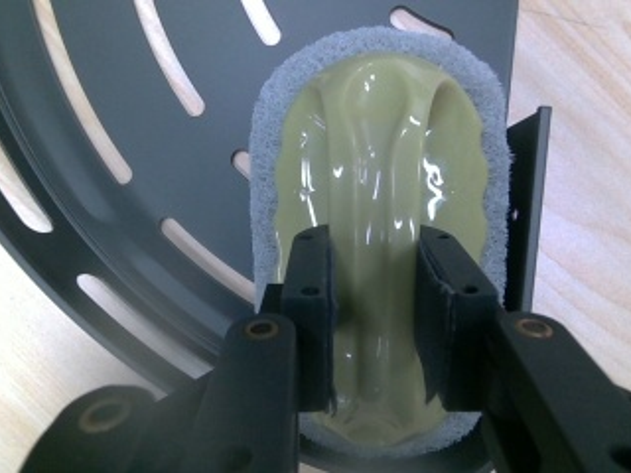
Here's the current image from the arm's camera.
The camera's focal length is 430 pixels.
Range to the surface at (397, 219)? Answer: 9.6 centimeters
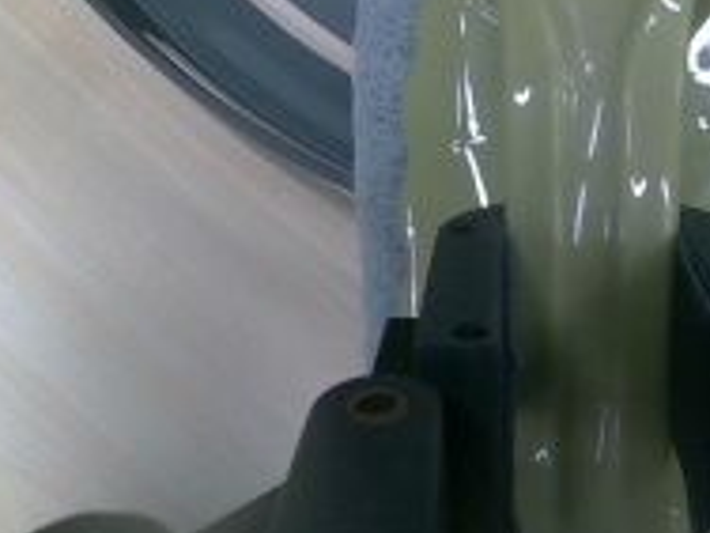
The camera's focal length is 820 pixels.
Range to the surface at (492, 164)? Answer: 11.6 centimeters
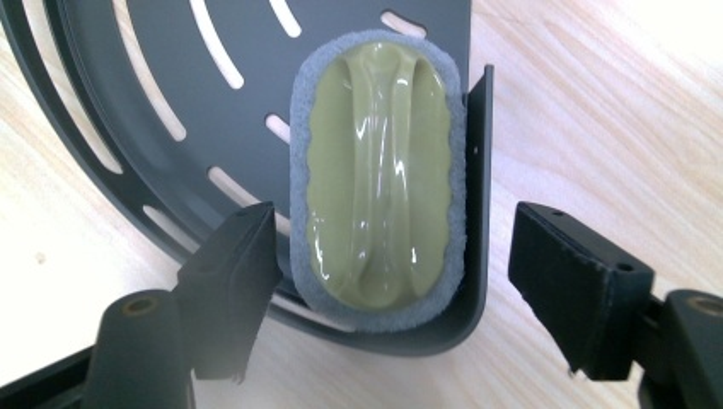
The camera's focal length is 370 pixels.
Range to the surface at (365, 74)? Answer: 14.2 centimeters
